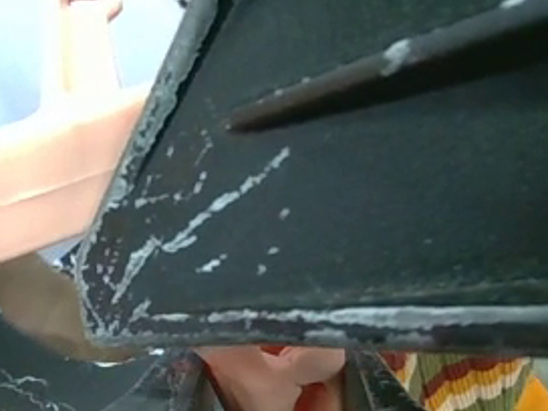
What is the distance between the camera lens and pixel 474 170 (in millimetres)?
64

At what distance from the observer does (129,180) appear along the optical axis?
96mm

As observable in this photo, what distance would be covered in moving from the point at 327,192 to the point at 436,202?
0.012 metres

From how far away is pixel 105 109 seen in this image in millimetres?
114

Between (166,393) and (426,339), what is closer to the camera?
(426,339)

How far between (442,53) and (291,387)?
7.3 cm

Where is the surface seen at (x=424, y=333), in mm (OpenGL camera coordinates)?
(12, -11, -64)

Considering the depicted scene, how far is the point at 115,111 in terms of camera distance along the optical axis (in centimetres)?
11.4

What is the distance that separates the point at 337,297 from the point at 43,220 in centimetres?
5.8

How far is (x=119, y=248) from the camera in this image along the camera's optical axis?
0.098m

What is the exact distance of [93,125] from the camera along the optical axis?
11.3cm

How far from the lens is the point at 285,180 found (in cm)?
7.7

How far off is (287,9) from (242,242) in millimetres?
24

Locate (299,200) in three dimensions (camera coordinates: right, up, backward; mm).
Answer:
(2, 0, -76)

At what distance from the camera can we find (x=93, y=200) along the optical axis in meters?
0.116

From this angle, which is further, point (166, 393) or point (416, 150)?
point (166, 393)

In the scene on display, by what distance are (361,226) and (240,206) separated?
1.6cm

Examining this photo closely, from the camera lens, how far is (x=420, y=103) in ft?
0.219

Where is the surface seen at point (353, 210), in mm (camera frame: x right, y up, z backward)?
(7, -1, -71)
